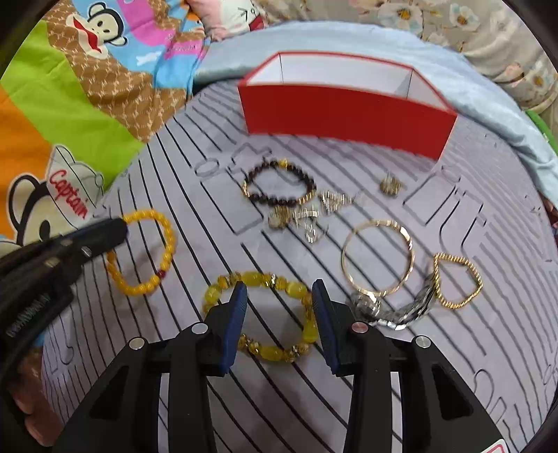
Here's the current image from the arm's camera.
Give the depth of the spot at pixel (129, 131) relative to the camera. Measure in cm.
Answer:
The spot at pixel (129, 131) lies at roughly 29.6 cm from the camera.
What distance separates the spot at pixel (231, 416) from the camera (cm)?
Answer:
Measured from the camera, the spot at pixel (231, 416) is 9.8 cm away.
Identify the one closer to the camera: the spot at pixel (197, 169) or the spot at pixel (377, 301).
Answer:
Of the spot at pixel (197, 169) and the spot at pixel (377, 301), the lower depth value goes to the spot at pixel (377, 301).
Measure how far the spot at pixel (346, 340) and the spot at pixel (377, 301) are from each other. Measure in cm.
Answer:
Straight-line distance, the spot at pixel (346, 340) to the spot at pixel (377, 301): 7.4 cm.
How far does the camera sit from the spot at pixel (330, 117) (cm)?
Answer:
Measured from the camera, the spot at pixel (330, 117) is 19.1 cm away.
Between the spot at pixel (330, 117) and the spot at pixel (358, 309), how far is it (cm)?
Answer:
The actual distance between the spot at pixel (358, 309) and the spot at pixel (330, 117) is close to 17.7 cm.
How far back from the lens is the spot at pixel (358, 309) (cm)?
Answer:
In this image, the depth of the spot at pixel (358, 309) is roughly 12.9 cm.
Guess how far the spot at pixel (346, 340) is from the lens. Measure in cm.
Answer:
In camera coordinates, the spot at pixel (346, 340) has a depth of 6.9 cm.
